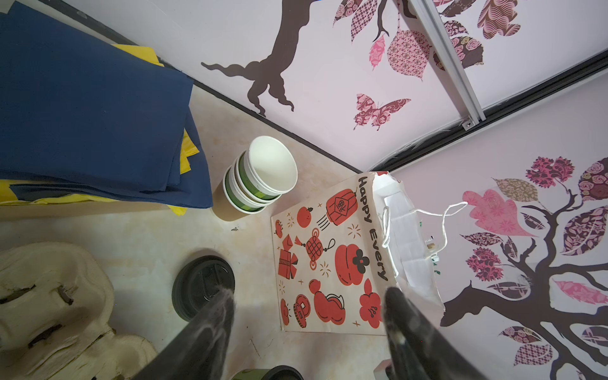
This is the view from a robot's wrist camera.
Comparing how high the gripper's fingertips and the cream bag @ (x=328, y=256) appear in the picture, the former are lower.
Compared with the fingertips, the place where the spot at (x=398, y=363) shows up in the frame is lower.
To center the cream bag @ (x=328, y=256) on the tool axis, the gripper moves 3.9 centimetres right and 17.2 centimetres down.
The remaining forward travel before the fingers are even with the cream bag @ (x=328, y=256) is 19.7 centimetres.
